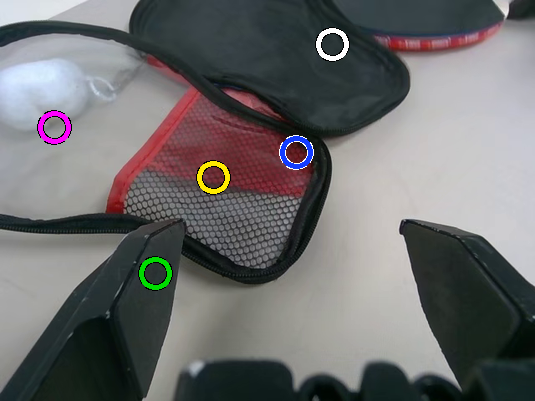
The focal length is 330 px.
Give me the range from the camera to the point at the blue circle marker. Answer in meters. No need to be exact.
0.20 meters

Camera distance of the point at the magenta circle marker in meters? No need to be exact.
0.21 meters

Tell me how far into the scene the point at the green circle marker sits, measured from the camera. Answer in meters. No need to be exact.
0.08 meters

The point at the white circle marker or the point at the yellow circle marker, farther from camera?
the point at the white circle marker

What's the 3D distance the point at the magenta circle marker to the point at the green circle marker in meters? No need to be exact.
0.19 meters

